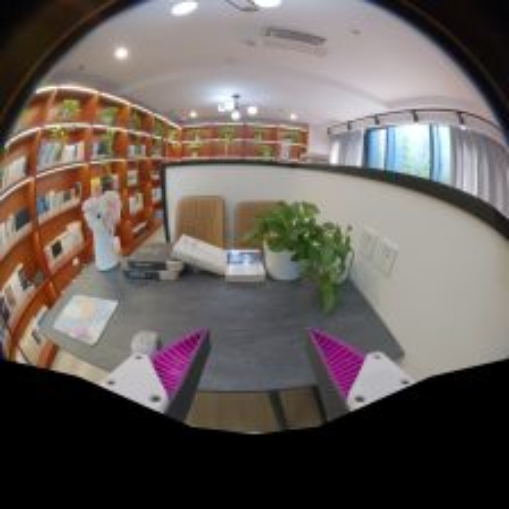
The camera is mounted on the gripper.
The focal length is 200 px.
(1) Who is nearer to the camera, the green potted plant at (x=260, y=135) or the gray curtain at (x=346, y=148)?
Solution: The gray curtain
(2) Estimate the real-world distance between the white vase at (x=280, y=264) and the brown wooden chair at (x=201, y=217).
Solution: Around 1044 millimeters
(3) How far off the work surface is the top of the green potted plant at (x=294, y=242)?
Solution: Around 270 millimeters
